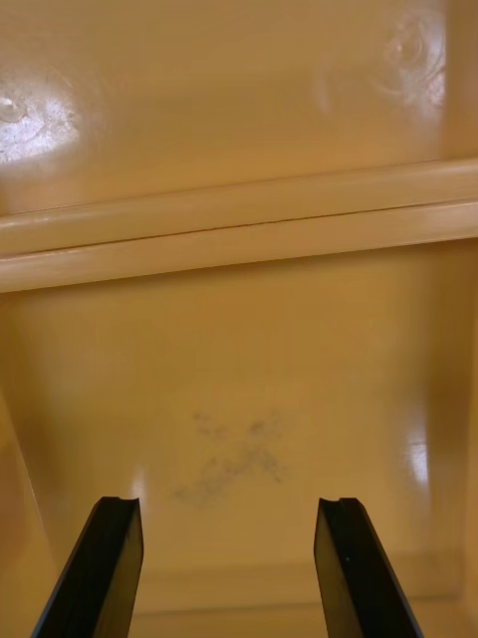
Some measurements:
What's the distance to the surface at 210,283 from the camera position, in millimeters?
230 mm.
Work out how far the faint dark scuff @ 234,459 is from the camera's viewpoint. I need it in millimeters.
261 mm.
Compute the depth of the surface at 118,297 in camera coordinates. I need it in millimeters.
233 mm.
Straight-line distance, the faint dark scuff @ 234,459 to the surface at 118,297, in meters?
0.130 m.
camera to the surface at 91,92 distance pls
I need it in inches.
8.0 in.
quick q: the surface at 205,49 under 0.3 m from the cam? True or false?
True.
